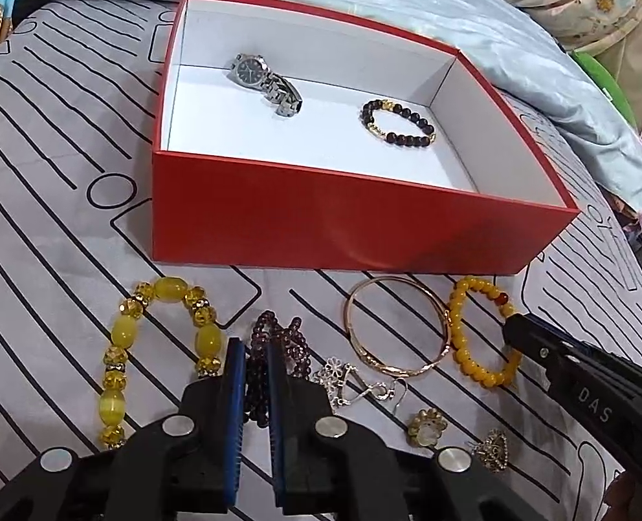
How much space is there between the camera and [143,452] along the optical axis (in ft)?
0.208

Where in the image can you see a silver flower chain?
(345, 382)

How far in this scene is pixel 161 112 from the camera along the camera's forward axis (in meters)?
0.132

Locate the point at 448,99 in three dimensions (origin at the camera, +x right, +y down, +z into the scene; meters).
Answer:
(0.115, -0.137, 0.316)

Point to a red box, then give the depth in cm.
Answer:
(320,227), 16.6 cm

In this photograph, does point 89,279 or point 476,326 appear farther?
point 476,326

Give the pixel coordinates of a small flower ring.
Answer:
[426, 424]

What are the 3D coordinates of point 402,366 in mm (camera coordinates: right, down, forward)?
(41, 51, 186)

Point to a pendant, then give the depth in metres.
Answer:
[494,450], 0.176 metres

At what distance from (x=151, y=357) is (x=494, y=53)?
54.5 cm

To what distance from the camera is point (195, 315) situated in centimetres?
16.1

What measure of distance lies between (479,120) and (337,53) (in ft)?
0.402

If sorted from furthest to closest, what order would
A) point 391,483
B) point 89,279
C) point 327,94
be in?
point 327,94, point 89,279, point 391,483

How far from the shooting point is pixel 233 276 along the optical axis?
18.0 centimetres

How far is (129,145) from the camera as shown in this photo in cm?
20.0

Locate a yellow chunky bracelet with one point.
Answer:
(158, 337)

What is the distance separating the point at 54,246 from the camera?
152 mm

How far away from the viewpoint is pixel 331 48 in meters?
0.277

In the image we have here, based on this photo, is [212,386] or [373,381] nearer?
[212,386]

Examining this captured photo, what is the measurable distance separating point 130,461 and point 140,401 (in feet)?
0.279

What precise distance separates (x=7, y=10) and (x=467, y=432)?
50.3 cm

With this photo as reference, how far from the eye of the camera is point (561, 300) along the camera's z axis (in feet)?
0.843

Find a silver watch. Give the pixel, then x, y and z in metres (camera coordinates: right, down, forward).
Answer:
(265,81), at (-0.037, -0.128, 0.263)
